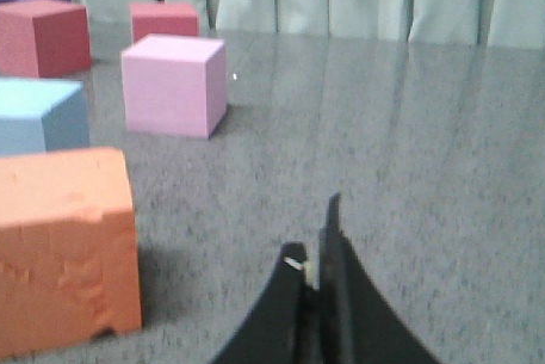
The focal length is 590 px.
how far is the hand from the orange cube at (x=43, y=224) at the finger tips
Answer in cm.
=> 14.7 centimetres.
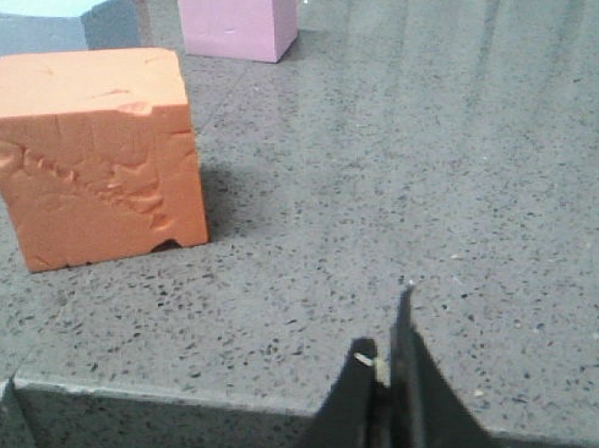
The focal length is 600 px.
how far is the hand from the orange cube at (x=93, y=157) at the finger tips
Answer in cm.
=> 14.1 centimetres.
